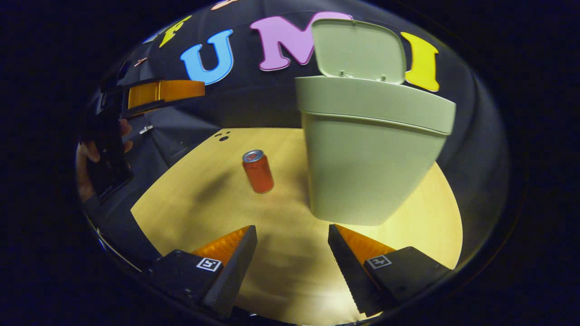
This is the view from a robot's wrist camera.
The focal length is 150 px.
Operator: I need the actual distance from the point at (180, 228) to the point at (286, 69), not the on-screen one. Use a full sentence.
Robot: The actual distance between the point at (180, 228) and the point at (286, 69) is close to 66.4 cm.
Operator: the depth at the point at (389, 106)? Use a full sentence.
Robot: Along the camera's viewing axis, the point at (389, 106) is 10.5 cm out.
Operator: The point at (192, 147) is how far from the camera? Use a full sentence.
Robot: Seen from the camera, the point at (192, 147) lies at a depth of 86.0 cm.
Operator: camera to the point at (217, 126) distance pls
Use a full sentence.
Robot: Along the camera's viewing axis, the point at (217, 126) is 80.1 cm out.
